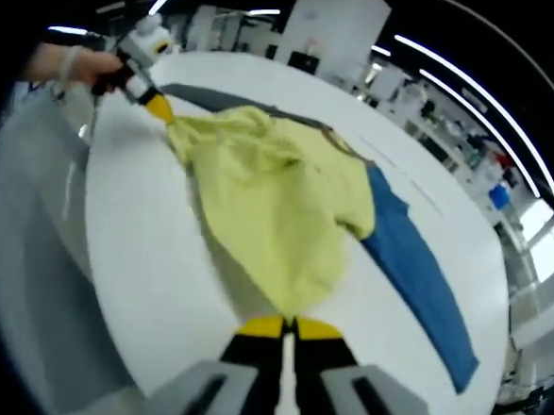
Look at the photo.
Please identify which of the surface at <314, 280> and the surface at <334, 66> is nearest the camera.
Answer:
Closer: the surface at <314, 280>
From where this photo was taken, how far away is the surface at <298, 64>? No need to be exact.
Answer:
It's about 2.16 m away.
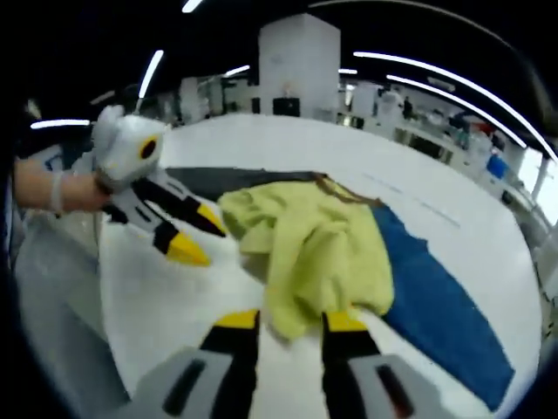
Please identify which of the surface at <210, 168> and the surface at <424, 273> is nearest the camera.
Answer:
Closer: the surface at <424, 273>
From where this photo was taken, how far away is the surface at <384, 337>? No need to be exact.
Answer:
It's about 0.14 m away.
